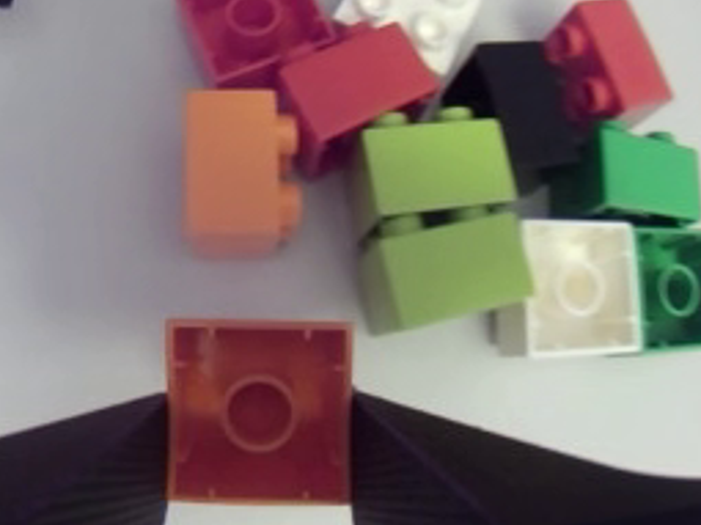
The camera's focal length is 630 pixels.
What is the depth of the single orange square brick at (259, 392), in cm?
10.6
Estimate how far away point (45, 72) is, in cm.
16.4
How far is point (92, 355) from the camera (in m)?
0.150
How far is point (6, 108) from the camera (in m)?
0.162
